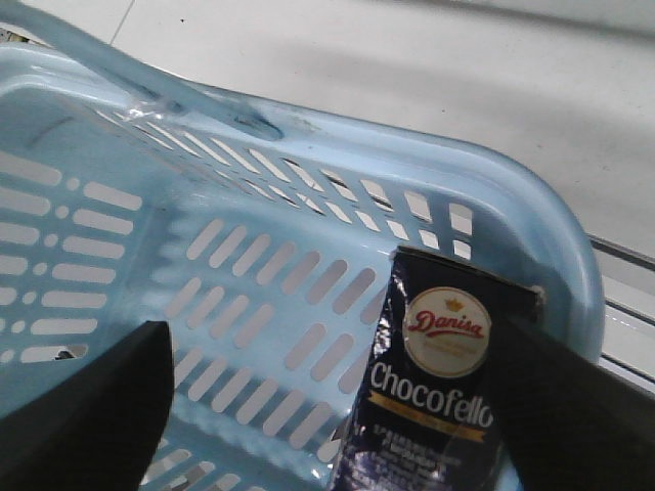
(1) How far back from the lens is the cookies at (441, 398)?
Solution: 0.159 metres
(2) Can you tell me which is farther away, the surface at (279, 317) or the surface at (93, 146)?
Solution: the surface at (279, 317)
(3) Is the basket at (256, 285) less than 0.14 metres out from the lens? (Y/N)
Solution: N
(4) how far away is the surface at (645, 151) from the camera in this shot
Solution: 0.325 metres
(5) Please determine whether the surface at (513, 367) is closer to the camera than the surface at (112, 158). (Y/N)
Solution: Y
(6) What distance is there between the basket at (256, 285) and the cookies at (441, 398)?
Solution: 0.214 metres
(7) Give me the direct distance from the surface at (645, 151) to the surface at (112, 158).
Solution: 0.334 metres
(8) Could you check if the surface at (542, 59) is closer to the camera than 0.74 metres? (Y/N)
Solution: Y
